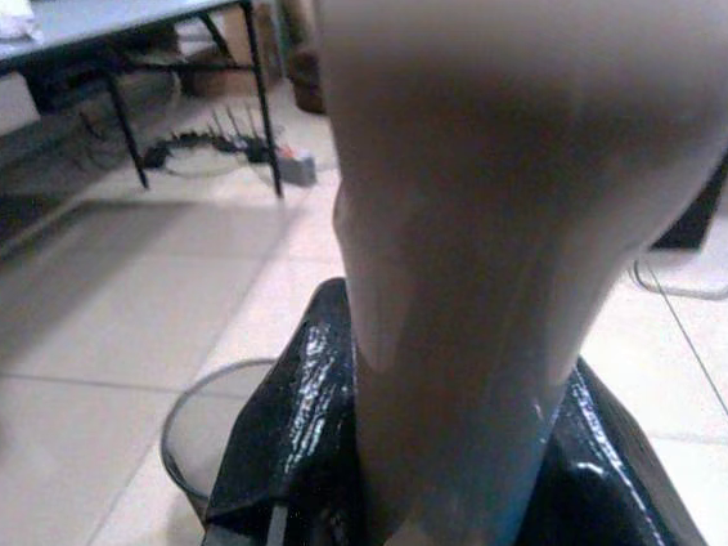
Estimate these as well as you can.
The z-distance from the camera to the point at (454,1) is 5 cm.
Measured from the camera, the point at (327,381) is 6 cm away.
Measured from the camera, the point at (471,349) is 6 cm away.
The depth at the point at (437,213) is 5 cm.
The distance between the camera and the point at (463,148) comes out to 5 cm.
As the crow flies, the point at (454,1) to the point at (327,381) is 4 cm.
